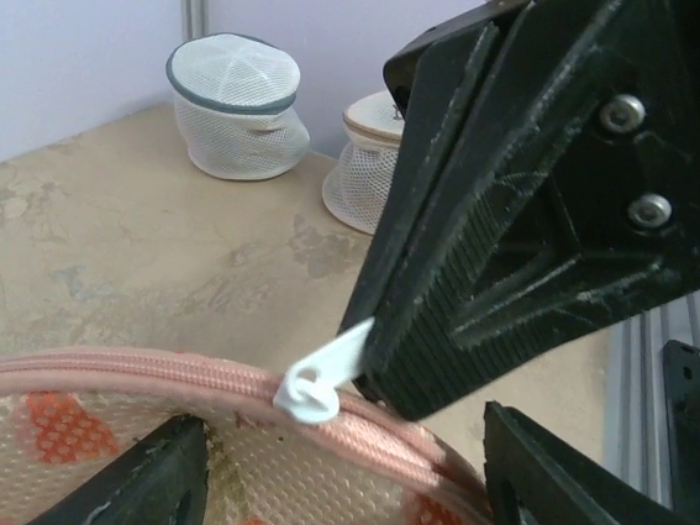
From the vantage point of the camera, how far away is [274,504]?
0.296ft

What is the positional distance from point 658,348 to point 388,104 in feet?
1.260

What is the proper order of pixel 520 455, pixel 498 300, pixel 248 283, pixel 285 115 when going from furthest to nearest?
pixel 285 115
pixel 248 283
pixel 498 300
pixel 520 455

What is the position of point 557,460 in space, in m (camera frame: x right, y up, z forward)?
(0.029, -0.027, 0.067)

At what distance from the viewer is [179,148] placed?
2.156 ft

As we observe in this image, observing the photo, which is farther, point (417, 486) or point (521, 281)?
point (521, 281)

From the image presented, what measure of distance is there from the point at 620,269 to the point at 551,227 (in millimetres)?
17

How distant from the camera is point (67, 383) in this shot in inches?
3.30

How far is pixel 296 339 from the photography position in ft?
1.371

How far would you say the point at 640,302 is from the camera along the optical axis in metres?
0.097

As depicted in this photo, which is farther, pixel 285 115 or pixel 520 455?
pixel 285 115

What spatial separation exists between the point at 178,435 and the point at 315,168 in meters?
0.612

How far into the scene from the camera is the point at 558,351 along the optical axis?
453 millimetres

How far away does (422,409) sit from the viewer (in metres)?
0.081

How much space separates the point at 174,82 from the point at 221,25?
10.87 inches

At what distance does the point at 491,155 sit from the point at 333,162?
2.065 ft

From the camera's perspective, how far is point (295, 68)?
58.2 centimetres

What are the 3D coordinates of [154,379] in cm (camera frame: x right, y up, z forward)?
(-3.3, -2.0, 8.1)

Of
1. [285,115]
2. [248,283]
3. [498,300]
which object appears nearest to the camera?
[498,300]

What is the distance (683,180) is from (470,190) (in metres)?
0.045

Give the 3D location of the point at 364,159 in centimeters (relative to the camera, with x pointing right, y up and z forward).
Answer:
(1.6, 11.0, 51.8)

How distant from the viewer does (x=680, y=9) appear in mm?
82
